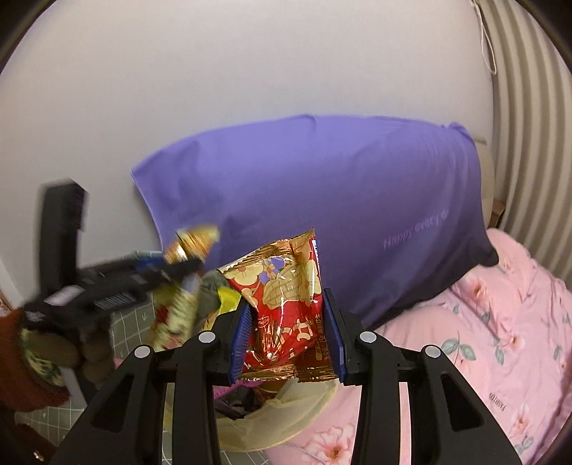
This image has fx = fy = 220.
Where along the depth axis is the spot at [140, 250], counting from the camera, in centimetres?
Approximately 41.5 cm.

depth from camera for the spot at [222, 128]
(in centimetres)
Approximately 36.3 cm.

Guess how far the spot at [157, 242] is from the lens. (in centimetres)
Approximately 42.8 cm.

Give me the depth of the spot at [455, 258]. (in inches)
Approximately 25.2 in.

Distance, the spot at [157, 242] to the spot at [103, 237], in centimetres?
Approximately 13.5 cm.

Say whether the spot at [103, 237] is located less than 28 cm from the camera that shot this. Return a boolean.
False

